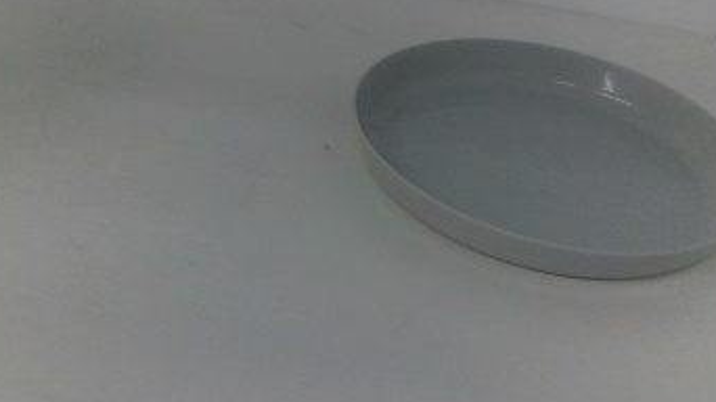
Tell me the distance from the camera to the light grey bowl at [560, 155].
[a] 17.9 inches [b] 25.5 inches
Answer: [a] 17.9 inches
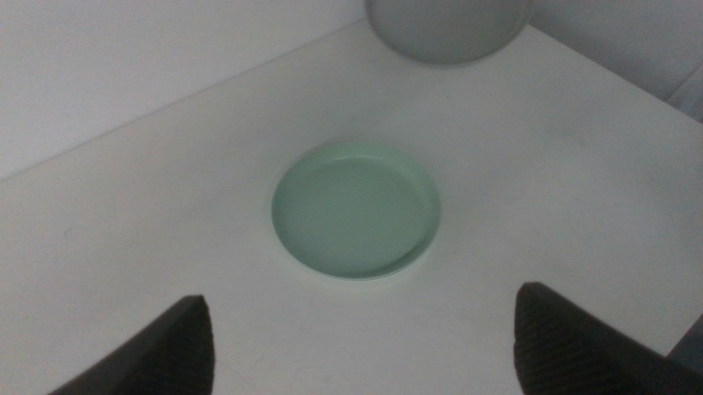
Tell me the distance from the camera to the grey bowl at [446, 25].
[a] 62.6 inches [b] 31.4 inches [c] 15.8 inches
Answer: [b] 31.4 inches
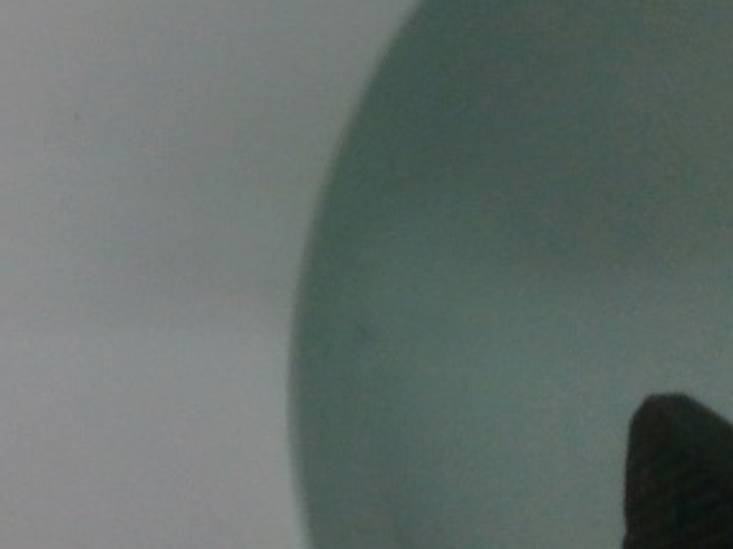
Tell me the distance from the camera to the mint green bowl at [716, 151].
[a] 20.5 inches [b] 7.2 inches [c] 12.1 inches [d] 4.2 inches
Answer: [b] 7.2 inches
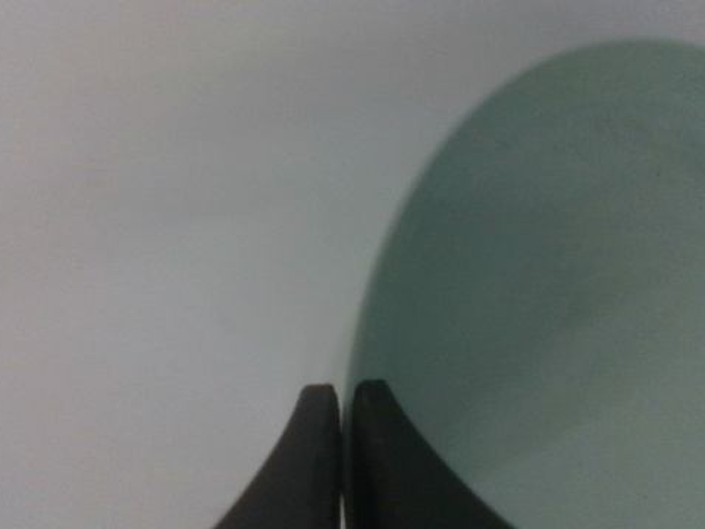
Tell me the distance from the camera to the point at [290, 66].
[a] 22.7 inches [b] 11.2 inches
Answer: [b] 11.2 inches
